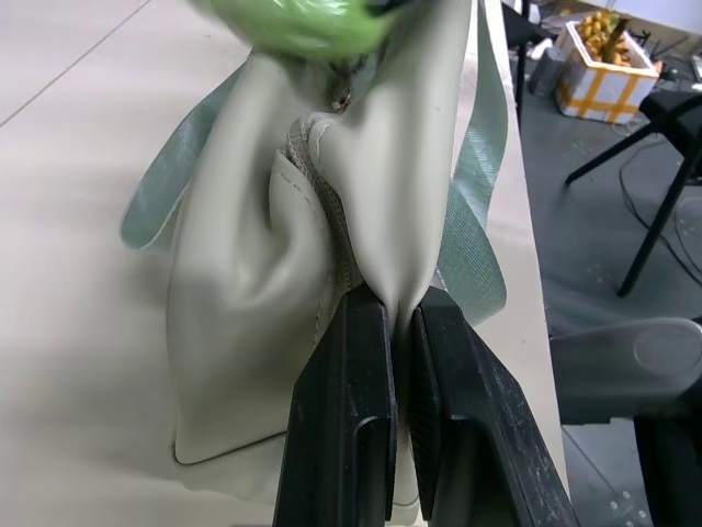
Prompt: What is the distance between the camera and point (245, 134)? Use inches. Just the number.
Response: 4.3

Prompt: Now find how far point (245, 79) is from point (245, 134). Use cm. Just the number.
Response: 1.9

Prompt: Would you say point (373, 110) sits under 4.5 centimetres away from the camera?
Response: no

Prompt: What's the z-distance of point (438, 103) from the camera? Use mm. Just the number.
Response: 100

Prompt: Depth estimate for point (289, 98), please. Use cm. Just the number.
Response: 12.0

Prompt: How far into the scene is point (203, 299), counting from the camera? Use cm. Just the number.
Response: 9.6

